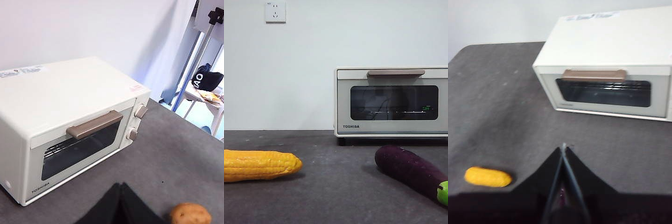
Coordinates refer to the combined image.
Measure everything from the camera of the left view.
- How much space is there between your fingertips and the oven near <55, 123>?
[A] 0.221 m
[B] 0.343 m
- B
